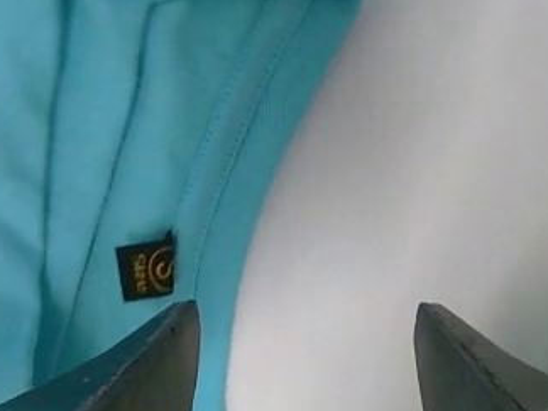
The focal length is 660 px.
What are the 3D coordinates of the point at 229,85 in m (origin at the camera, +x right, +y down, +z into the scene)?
(-0.012, -0.033, 0.181)

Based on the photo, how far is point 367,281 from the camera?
0.692ft

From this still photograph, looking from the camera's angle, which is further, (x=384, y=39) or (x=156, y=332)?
(x=384, y=39)

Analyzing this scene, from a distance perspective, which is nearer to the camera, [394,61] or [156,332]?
[156,332]

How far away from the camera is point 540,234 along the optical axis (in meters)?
0.21

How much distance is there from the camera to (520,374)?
80 millimetres

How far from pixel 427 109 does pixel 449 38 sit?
0.02 meters

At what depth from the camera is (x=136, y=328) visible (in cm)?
10.2

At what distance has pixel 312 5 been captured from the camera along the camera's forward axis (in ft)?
0.60

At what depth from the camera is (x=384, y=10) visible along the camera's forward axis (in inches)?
7.41

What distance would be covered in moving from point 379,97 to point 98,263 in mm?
96

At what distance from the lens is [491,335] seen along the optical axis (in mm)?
94

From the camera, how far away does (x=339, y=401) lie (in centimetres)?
22.3

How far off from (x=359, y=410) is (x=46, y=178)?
5.10 inches

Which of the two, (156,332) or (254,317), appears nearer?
(156,332)

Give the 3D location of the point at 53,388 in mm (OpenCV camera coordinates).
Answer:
(-27, 22, 79)

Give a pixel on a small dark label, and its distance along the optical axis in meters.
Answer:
[144, 266], 0.192 meters

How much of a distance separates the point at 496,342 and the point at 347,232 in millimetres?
114
